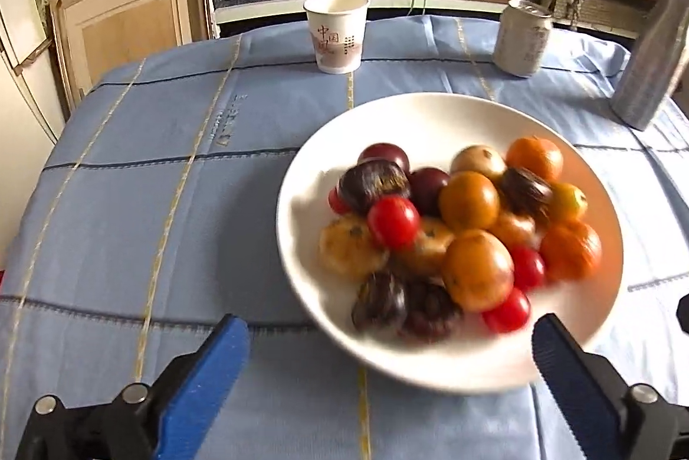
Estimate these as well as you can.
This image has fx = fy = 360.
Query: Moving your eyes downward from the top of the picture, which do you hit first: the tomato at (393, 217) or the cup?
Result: the cup
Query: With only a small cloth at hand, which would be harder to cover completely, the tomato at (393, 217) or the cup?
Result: the cup
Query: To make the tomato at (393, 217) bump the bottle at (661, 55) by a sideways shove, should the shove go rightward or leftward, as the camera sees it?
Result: rightward
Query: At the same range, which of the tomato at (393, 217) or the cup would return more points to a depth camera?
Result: the cup
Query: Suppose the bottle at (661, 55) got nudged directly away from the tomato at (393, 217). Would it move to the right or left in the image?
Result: right
